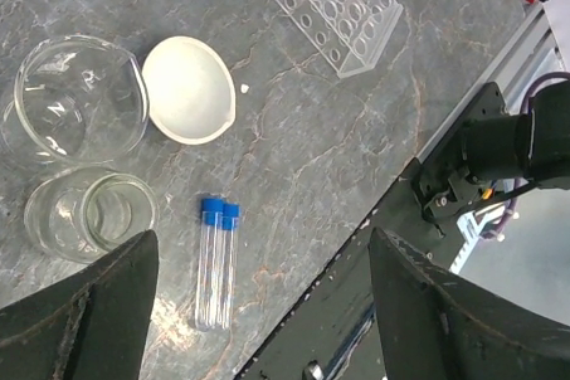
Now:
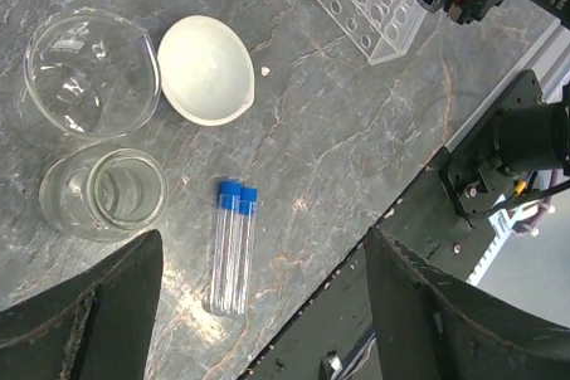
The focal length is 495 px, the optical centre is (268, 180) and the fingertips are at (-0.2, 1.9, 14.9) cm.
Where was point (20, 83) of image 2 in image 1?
[4, 106]
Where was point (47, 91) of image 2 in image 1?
[30, 113]
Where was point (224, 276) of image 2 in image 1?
[208, 291]
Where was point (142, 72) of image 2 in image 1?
[128, 94]
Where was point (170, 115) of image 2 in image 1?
[153, 133]
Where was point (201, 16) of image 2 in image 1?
[183, 37]
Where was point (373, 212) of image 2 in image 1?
[349, 223]
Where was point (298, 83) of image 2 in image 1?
[276, 100]
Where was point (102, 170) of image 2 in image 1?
[94, 195]
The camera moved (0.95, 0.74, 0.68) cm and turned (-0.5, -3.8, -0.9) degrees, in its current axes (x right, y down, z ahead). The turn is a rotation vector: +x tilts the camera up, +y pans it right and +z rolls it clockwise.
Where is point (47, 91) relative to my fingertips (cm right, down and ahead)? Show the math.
Match in image 1: (30, 113)
Lens distortion: small
Corrected for the turn = (30, 113) rotated by (0.5, 3.8, 0.9) degrees = (70, 107)
Parallax in x = 70 - 47 = 23 px
Pixels from centre = 70 - 268 = -198 px
Depth = (focal length * move right - pixels from centre * move ahead) / parallax = (495 * 0.95 - (-198) * 0.68) / 23 = (470.25 - (-134.64)) / 23 = 604.89 / 23 = 26.3 cm
Right of the camera: about -11.9 cm
Down from the camera: about -4.8 cm
Offset = (right, down, depth) - fingertips = (-11.9, -4.8, 26.3) - (-0.2, 1.9, 14.9) = (-11.7, -6.7, 11.4) cm
Between the fingers? no
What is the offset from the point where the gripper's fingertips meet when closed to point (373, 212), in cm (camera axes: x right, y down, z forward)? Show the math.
Match in image 1: (349, 223)
Lens distortion: small
Corrected for the turn = (349, 223) rotated by (0.5, 3.8, 0.9) degrees = (382, 221)
Parallax in x = 382 - 373 = 9 px, too small to triangulate
Depth by eye: about 39.7 cm
Right of the camera = (x - centre x) * depth / focal length = (373 - 268) * 39.7 / 495 = 8.4 cm
Down from the camera = (y - centre y) * depth / focal length = (212 - 180) * 39.7 / 495 = 2.6 cm
Offset = (right, down, depth) - fingertips = (8.4, 2.6, 39.7) - (-0.2, 1.9, 14.9) = (8.6, 0.7, 24.8) cm
Between the fingers? no
